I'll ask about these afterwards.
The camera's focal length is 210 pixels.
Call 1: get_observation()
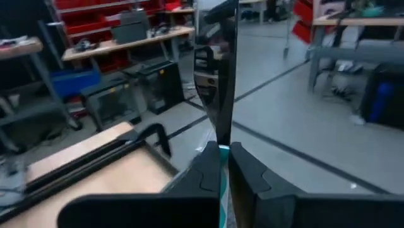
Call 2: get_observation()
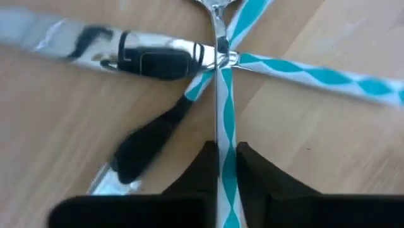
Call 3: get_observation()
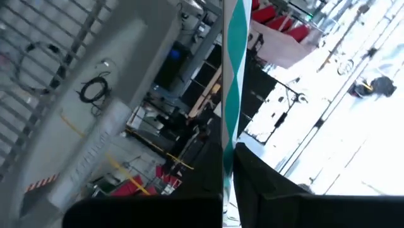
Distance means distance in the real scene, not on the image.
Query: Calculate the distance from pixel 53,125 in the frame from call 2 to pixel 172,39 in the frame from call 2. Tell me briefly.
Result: It's about 0.06 meters.
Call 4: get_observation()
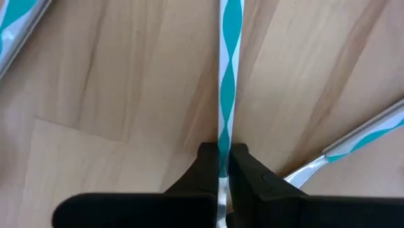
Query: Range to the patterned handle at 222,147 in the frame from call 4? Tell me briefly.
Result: Roughly 0.09 meters from the viewpoint.
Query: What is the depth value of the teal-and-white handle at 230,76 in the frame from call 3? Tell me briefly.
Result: It's 0.09 meters away.
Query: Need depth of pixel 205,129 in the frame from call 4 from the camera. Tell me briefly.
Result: It's about 0.09 meters away.
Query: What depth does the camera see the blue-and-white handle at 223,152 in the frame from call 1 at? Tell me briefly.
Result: Roughly 0.09 meters.
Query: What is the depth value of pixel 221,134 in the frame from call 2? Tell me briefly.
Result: I'd say 0.09 meters.
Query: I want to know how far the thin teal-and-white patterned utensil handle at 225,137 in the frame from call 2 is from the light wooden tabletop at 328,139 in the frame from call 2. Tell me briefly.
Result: Around 0.06 meters, point to point.
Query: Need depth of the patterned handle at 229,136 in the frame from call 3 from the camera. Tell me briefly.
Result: Looks like 0.09 meters.
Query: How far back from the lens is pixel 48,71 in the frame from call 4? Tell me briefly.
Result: Estimated at 0.08 meters.
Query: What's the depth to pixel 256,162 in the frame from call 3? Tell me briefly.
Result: The depth is 0.08 meters.
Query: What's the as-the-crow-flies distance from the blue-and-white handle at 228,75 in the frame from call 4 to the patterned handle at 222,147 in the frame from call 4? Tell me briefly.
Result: I get 0.03 meters.
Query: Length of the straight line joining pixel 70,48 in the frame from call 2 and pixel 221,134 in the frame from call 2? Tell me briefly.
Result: Approximately 0.06 meters.
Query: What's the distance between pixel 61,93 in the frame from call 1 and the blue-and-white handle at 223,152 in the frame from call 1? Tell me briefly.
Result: 2.83 meters
